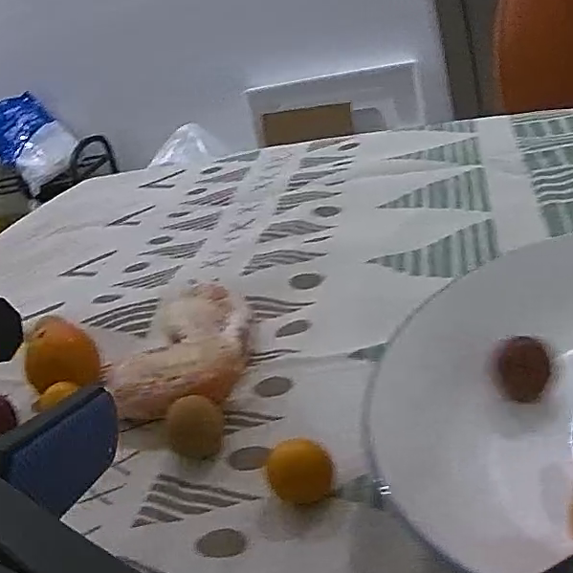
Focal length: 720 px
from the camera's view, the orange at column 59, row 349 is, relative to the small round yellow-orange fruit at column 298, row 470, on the left.
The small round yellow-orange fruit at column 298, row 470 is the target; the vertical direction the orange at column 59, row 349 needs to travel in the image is down.
